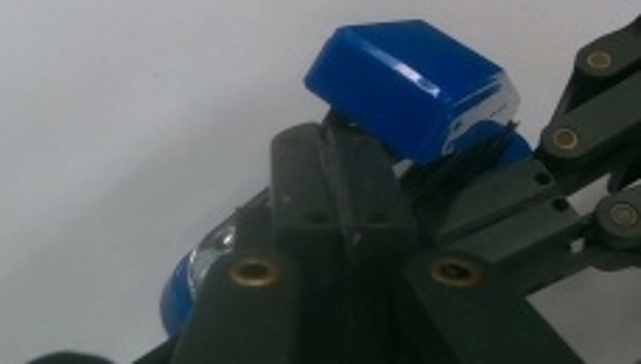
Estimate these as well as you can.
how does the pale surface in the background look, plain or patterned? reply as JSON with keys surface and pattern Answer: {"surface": "pale background", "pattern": "plain"}
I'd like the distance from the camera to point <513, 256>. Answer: That's 4.5 inches.
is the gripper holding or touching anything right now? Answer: Yes, the dark fingers appear to be in contact with a shiny object that has blue ends.
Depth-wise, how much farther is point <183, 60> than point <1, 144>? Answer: 1.8 inches more distance.
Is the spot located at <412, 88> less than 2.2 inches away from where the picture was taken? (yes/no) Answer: No
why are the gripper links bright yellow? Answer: They're not, they're dark grey/black.
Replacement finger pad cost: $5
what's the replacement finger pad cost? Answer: The replacement finger pad costs $5.
